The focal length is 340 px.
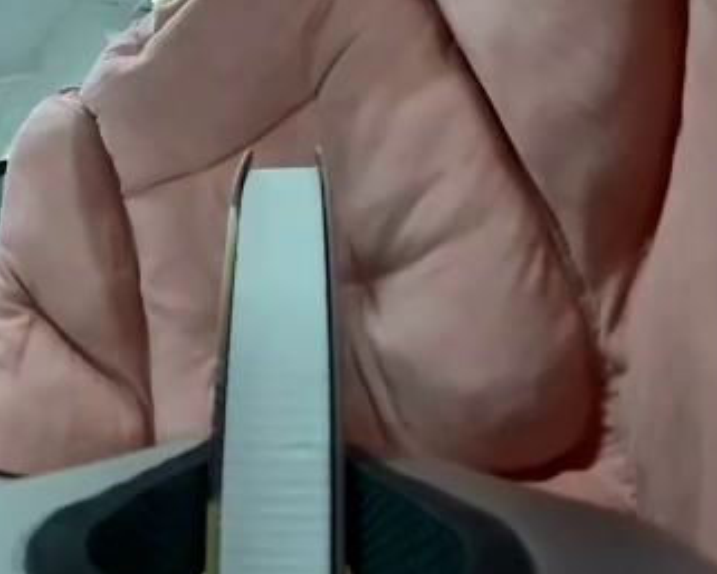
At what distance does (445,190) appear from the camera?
178 millimetres

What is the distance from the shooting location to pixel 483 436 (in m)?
0.171

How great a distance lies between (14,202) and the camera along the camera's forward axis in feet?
0.807

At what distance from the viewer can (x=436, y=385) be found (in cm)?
17.9

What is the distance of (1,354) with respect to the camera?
0.660 feet

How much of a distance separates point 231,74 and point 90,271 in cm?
23.5

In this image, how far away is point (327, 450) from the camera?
82mm

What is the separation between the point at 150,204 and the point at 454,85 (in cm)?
28.0

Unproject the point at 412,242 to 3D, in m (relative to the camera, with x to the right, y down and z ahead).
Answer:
(0.030, -0.025, 0.191)

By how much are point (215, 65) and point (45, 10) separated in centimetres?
390.7

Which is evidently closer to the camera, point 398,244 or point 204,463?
point 204,463

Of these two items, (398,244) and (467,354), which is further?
(398,244)

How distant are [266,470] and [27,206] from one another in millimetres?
396

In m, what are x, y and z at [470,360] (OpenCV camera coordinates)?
(0.057, 0.037, 0.171)

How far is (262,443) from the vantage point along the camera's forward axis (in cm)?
7.8

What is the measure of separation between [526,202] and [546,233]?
18mm

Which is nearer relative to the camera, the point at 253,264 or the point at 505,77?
the point at 253,264

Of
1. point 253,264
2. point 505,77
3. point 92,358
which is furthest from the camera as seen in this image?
point 92,358

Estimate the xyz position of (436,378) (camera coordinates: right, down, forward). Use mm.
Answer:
(42, 48, 179)

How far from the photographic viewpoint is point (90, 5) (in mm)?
2024

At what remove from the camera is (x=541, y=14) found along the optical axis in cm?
11.3

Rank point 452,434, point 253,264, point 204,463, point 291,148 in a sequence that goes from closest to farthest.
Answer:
point 204,463
point 253,264
point 452,434
point 291,148

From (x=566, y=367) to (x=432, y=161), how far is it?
4.95 inches
